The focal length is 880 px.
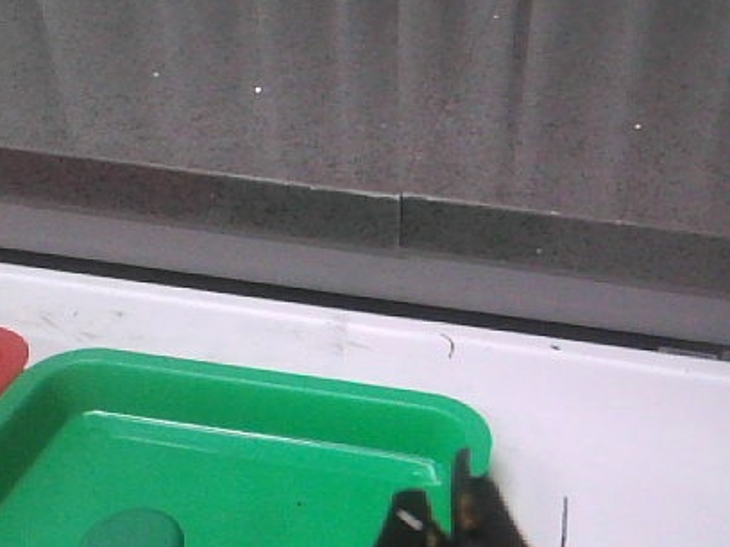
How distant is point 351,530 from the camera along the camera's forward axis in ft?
1.432

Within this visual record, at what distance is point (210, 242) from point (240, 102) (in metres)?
0.128

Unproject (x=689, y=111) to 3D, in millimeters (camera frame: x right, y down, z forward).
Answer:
(259, -129, 696)

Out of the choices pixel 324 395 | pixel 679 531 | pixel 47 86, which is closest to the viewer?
pixel 679 531

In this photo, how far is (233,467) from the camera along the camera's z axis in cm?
47.4

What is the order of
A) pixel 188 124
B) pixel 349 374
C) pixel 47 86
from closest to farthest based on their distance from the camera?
pixel 349 374
pixel 188 124
pixel 47 86

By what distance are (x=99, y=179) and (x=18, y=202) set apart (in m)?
0.068

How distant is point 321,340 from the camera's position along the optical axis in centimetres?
58.1

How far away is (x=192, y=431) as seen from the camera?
500 mm

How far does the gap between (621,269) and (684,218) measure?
4.8cm

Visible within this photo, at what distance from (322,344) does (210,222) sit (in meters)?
0.110

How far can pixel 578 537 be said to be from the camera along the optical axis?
43.5 cm

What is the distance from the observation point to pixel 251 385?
0.490 metres

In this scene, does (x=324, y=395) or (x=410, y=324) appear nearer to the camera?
(x=324, y=395)

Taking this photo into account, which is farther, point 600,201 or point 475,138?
point 475,138

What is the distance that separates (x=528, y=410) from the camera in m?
0.521

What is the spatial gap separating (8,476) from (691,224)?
40.6 centimetres

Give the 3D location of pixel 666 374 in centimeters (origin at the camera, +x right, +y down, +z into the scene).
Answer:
(19.4, 6.5, 55.4)

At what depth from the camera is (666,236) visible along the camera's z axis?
525 millimetres

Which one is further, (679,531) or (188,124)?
(188,124)

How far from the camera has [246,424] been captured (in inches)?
19.56

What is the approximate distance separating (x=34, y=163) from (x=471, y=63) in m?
0.377

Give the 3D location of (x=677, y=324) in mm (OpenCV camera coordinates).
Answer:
(207, 34, 571)
